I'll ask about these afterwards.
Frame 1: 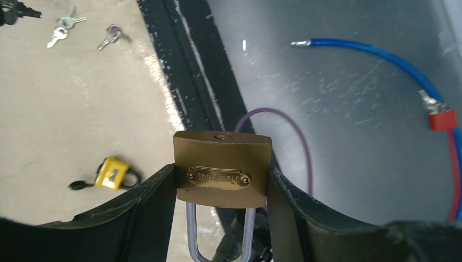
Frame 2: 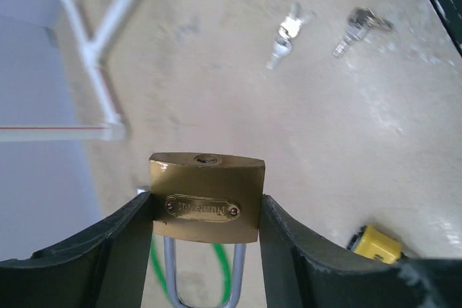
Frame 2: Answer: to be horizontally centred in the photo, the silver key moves left.
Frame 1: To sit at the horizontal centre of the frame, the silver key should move right.
